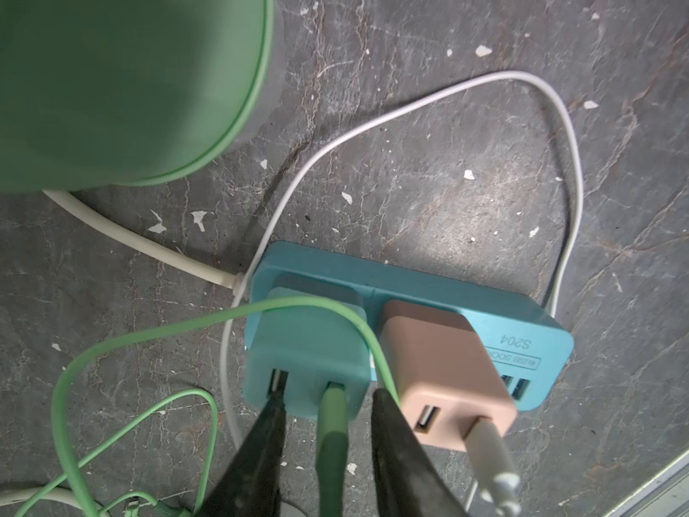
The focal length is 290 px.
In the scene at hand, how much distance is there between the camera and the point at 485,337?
0.465ft

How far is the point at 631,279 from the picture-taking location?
16.7cm

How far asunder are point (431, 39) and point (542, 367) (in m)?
0.150

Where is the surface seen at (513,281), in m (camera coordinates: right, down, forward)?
(0.092, 0.011, 0.165)

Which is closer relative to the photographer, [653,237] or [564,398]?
[653,237]

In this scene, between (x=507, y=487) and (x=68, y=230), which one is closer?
(x=507, y=487)

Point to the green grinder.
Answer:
(94, 90)

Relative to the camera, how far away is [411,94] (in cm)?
12.9

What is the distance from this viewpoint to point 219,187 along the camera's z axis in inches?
5.50

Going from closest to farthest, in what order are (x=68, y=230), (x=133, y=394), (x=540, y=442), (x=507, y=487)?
1. (x=507, y=487)
2. (x=68, y=230)
3. (x=133, y=394)
4. (x=540, y=442)

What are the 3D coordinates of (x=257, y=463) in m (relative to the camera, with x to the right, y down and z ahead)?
(-0.021, 0.045, 0.069)

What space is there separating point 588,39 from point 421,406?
0.511 feet

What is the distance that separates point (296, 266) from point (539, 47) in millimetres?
137

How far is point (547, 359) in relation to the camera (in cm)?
14.5

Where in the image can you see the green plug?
(331, 420)

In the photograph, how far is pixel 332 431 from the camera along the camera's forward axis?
0.077 metres

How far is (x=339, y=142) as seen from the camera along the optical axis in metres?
0.125

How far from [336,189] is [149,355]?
0.492 ft

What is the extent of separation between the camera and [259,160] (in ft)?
0.446
